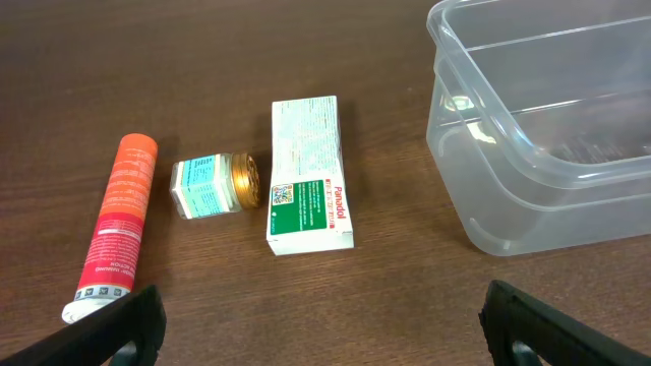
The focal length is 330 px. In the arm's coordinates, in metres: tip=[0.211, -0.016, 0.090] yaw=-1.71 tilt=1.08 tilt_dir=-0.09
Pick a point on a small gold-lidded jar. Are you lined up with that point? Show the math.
Small gold-lidded jar: pixel (212, 185)
Where the gripper would land, going straight down: (342, 356)
Error right in the image ~ -0.080 m
Error up in the image ~ 0.094 m
Image right, in the arm's axes = (cos(yaw), sin(yaw)) = (cos(-1.71), sin(-1.71)) = (-0.139, -0.990)
Image up, in the arm's axes = (-sin(yaw), cos(yaw)) = (0.990, -0.139)
Move = error right * image right + error up * image up = -0.080 * (-0.139, -0.990) + 0.094 * (0.990, -0.139) = (0.104, 0.066) m
Target = tip + move = (0.211, -0.016) + (0.104, 0.066) = (0.315, 0.050) m
Length of the move = sqrt(0.104**2 + 0.066**2) = 0.123 m
Lined up (within 0.02 m)? 0.123 >= 0.02, so no
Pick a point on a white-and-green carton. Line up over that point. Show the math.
White-and-green carton: pixel (308, 174)
Where the gripper would land, going straight down: (342, 356)
Error right in the image ~ -0.018 m
Error up in the image ~ 0.101 m
Image right, in the arm's axes = (cos(yaw), sin(yaw)) = (cos(-1.71), sin(-1.71)) = (-0.139, -0.990)
Image up, in the arm's axes = (-sin(yaw), cos(yaw)) = (0.990, -0.139)
Move = error right * image right + error up * image up = -0.018 * (-0.139, -0.990) + 0.101 * (0.990, -0.139) = (0.102, 0.004) m
Target = tip + move = (0.211, -0.016) + (0.102, 0.004) = (0.313, -0.012) m
Length of the move = sqrt(0.102**2 + 0.004**2) = 0.102 m
Lined up already (within 0.02 m)? 0.102 >= 0.02, so no
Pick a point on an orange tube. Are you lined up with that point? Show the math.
Orange tube: pixel (113, 226)
Where the gripper would land, going straight down: (342, 356)
Error right in the image ~ -0.143 m
Error up in the image ~ 0.071 m
Image right, in the arm's axes = (cos(yaw), sin(yaw)) = (cos(-1.71), sin(-1.71)) = (-0.139, -0.990)
Image up, in the arm's axes = (-sin(yaw), cos(yaw)) = (0.990, -0.139)
Move = error right * image right + error up * image up = -0.143 * (-0.139, -0.990) + 0.071 * (0.990, -0.139) = (0.090, 0.132) m
Target = tip + move = (0.211, -0.016) + (0.090, 0.132) = (0.301, 0.116) m
Length of the move = sqrt(0.090**2 + 0.132**2) = 0.160 m
Lined up (within 0.02 m)? 0.160 >= 0.02, so no
